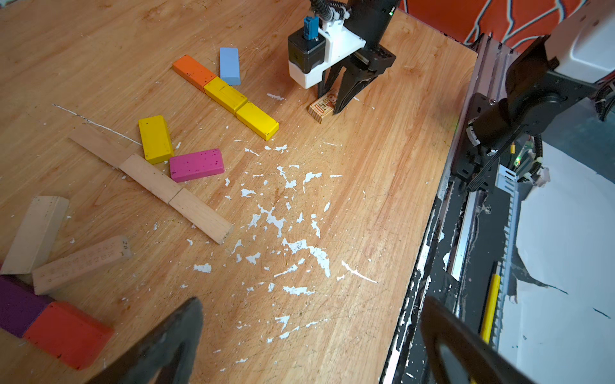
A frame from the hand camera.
### From the tips of the fingers, how far forward along the approach axis is the red block at (65, 332)? Give it in metres. Roughly is fine.
0.06

### Need the left-right offset of the red block at (65, 332) wrt the fingertips. Give it in metres. Roughly is fine. Positive means right.
-0.23

### how far from the light blue block at (229, 53) are the gripper tips right now
Give it in metres. Roughly is fine.
0.38

### Teleop check: in the wrist view, should I jog up or down to line up with the red block at (65, 332), and how far? Give it in metres. Roughly is fine. Use signs: + is up.
-0.11

